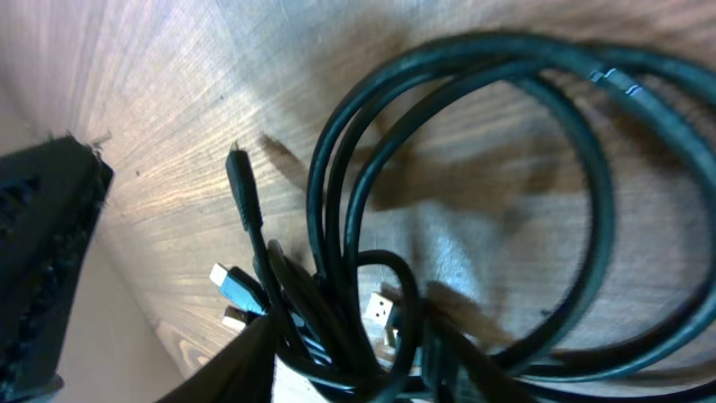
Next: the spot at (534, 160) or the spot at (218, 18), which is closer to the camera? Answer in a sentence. Of the spot at (218, 18) and the spot at (534, 160), the one nearer the lens is the spot at (534, 160).
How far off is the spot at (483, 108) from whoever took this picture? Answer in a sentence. The spot at (483, 108) lies at roughly 10.7 cm from the camera.
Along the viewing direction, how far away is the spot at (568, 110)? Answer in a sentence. The spot at (568, 110) is at a depth of 9.2 cm.
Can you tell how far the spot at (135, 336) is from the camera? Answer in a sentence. The camera is separated from the spot at (135, 336) by 65.6 cm.
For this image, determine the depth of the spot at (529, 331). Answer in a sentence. The depth of the spot at (529, 331) is 13.2 cm.
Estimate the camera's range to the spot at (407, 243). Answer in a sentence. The depth of the spot at (407, 243) is 15.1 cm.
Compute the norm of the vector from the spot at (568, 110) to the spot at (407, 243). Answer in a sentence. A straight line from the spot at (568, 110) to the spot at (407, 243) would be 7.9 cm long.
